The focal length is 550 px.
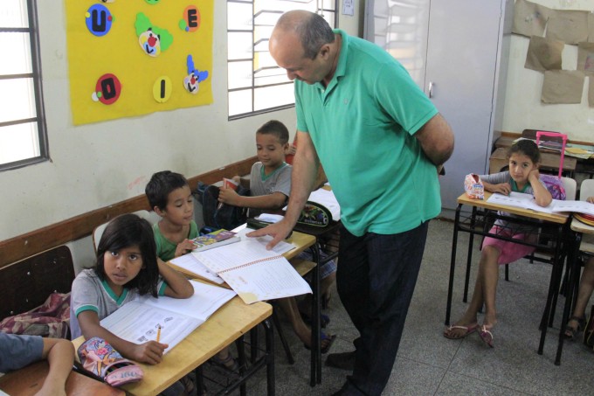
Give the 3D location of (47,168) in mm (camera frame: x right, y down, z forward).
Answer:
(-1074, -128, 2350)

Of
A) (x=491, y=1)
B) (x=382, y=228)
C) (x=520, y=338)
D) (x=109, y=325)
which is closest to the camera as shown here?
(x=109, y=325)

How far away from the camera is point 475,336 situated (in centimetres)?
296

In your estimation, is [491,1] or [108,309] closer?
[108,309]

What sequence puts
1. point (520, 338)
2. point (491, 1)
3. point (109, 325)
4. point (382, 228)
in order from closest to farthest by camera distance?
point (109, 325) → point (382, 228) → point (520, 338) → point (491, 1)

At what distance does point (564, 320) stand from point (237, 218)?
173cm

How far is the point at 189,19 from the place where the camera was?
2998 mm

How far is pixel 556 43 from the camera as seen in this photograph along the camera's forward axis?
4.57 m

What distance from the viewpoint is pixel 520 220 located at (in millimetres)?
2850

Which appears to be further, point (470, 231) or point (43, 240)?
point (470, 231)

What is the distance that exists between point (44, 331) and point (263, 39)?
2.45m

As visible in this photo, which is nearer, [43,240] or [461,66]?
[43,240]

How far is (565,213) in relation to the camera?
104 inches

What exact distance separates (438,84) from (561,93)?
1.05 meters

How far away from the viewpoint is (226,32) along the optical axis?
3346 mm

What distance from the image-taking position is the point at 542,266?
386cm

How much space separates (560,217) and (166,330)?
6.49 ft

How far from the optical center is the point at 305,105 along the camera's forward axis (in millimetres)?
2105

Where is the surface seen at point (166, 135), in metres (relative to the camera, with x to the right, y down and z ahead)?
(-0.71, -0.34, 2.98)

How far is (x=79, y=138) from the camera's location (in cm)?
249

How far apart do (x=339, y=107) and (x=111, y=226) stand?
86cm

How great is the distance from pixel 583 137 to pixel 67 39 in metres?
4.18

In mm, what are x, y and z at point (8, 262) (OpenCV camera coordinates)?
(-1172, 262, 2215)
